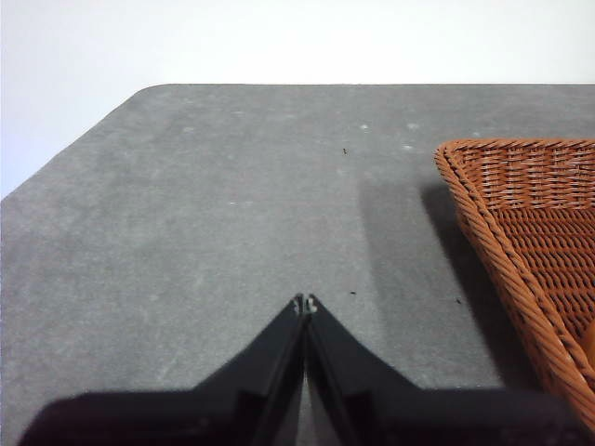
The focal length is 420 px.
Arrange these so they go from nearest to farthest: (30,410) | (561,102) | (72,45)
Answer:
1. (30,410)
2. (561,102)
3. (72,45)

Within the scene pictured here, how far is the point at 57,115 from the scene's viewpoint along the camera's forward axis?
0.769 metres

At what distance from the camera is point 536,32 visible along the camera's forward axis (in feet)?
2.282

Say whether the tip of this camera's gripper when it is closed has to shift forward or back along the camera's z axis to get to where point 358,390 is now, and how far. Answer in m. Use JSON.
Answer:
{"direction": "back", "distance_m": 0.056}

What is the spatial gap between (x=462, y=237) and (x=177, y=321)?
0.238m

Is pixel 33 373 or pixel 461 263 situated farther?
pixel 461 263

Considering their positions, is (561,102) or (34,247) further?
(561,102)

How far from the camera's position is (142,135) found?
1.820 ft

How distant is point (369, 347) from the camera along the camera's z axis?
0.859 feet

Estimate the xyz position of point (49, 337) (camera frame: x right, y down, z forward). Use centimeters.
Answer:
(-16.2, 7.3, 27.1)

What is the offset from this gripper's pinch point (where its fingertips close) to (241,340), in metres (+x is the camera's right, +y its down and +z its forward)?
(-0.040, 0.047, 0.135)

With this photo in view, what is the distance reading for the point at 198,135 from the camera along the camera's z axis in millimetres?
552

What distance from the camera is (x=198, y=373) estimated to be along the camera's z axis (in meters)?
0.248

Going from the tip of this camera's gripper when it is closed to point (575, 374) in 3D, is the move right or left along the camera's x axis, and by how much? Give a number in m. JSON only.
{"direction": "right", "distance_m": 0.109}

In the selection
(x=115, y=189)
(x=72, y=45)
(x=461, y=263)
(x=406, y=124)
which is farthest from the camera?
(x=72, y=45)

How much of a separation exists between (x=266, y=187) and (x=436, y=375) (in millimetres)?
255

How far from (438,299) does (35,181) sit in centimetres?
41.9

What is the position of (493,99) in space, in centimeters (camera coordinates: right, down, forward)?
(29.4, -19.3, 66.0)

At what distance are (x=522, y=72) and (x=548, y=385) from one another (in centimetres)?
66.9

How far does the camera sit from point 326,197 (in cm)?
41.7

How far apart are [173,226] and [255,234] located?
0.075 meters

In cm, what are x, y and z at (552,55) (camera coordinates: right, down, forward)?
(41.8, -28.4, 71.4)

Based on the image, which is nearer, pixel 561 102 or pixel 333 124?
pixel 333 124

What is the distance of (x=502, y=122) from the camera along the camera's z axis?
581mm

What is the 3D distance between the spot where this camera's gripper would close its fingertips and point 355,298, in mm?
172

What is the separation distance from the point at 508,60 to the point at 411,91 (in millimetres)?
178

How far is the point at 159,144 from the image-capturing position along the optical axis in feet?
1.738
